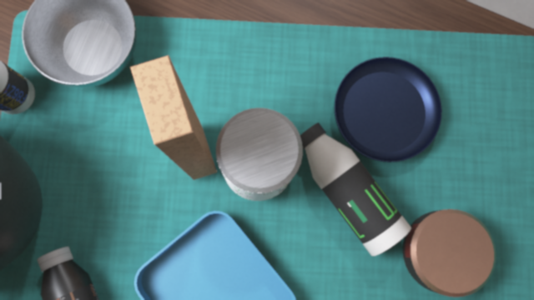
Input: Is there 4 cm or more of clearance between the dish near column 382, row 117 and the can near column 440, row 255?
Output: yes
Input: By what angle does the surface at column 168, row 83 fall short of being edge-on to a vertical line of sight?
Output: 90°
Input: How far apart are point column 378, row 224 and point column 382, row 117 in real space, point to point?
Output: 13 cm
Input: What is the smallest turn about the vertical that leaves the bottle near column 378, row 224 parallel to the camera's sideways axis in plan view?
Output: 54°
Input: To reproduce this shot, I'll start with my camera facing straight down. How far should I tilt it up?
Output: 10°
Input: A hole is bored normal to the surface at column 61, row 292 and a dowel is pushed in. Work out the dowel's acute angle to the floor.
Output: 84°
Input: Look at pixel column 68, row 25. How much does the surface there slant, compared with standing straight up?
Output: 52°
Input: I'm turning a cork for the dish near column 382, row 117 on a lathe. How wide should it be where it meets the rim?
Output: 11 cm
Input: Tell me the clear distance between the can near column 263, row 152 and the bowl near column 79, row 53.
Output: 13 cm
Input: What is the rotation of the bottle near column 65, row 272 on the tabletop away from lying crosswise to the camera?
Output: 65°
